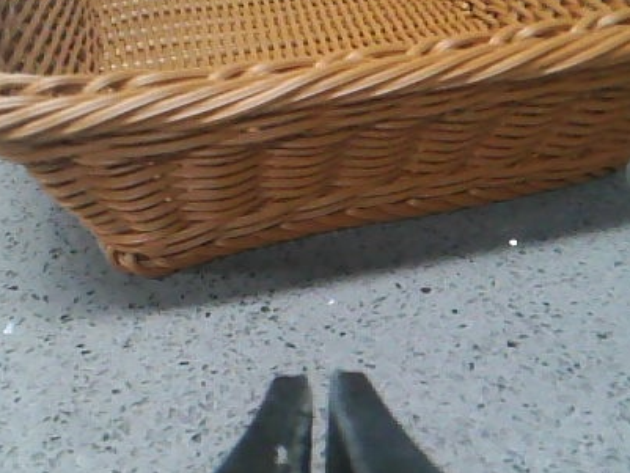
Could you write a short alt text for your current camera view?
A brown woven basket sits on a grey speckled surface, with dark gripper fingers at the bottom edge.
For this image, determine the depth of the point at 563,228.
It's 235 mm away.
Is the point at 27,313 farther from the camera than the brown wicker basket at 344,76? Write 1 for yes and 0 for no.
1
Depth reading at the point at 492,370?
186 mm from the camera.
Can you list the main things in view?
Wicker basket, speckled countertop, dark gripper fingers
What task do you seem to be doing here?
It isn't clear, as my gripper is just over the speckled surface near a basket and isn't visibly holding anything.
How far apart are the point at 571,190 and the brown wicker basket at 344,76 in real space, point to point?
My estimate is 112 mm.
